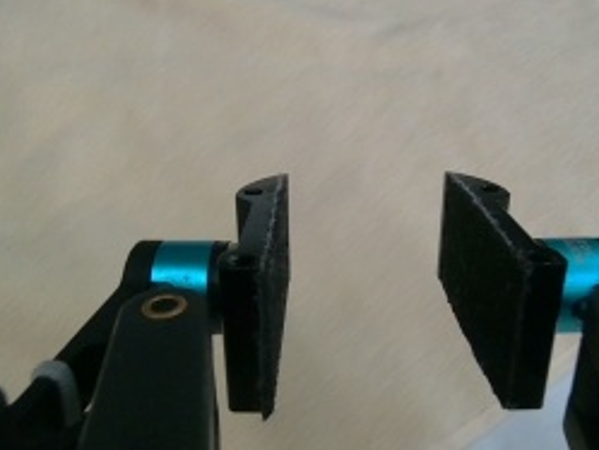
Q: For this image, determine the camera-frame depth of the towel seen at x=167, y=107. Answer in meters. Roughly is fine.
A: 0.25 m.
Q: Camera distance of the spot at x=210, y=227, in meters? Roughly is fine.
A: 0.22 m.
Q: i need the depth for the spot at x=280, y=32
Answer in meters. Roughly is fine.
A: 0.28 m.
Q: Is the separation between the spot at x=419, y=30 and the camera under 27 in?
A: Yes.
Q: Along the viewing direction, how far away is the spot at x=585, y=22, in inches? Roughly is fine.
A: 12 in.
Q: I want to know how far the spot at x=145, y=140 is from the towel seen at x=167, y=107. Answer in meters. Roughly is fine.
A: 0.02 m.
